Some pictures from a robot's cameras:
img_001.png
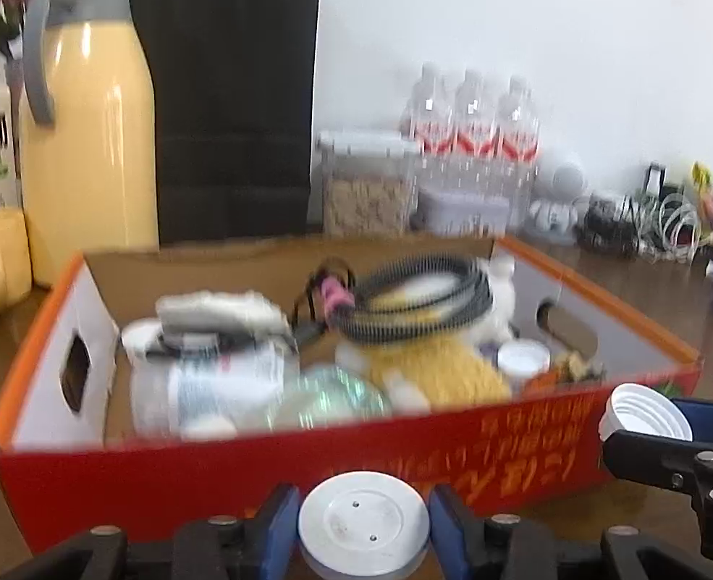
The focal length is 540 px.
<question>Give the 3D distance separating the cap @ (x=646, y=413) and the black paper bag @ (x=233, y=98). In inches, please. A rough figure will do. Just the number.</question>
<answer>21</answer>
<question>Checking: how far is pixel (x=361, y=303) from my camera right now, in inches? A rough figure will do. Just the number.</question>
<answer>12</answer>
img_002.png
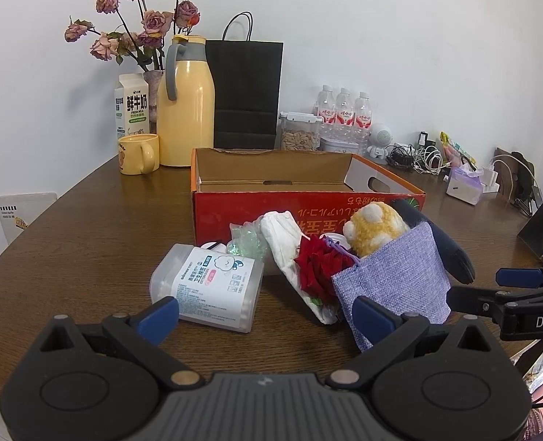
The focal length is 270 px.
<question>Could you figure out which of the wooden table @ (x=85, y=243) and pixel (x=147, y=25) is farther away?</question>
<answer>pixel (x=147, y=25)</answer>
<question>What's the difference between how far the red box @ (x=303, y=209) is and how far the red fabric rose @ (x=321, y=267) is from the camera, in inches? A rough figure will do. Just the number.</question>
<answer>4</answer>
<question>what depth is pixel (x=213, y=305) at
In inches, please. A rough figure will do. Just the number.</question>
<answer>7</answer>
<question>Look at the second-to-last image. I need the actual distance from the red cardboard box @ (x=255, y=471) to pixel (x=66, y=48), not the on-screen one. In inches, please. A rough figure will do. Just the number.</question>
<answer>17</answer>
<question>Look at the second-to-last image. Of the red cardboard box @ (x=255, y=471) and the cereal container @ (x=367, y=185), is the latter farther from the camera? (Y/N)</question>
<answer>Y</answer>
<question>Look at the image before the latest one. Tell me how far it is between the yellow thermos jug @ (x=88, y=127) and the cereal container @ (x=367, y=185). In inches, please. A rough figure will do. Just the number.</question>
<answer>12</answer>
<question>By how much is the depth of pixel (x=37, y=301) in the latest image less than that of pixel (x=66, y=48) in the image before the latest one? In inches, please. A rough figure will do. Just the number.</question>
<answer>8</answer>
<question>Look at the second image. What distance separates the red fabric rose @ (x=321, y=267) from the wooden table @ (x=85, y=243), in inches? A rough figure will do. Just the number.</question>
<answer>12</answer>
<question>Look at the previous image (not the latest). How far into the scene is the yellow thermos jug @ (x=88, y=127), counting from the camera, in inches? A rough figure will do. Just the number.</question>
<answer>17</answer>
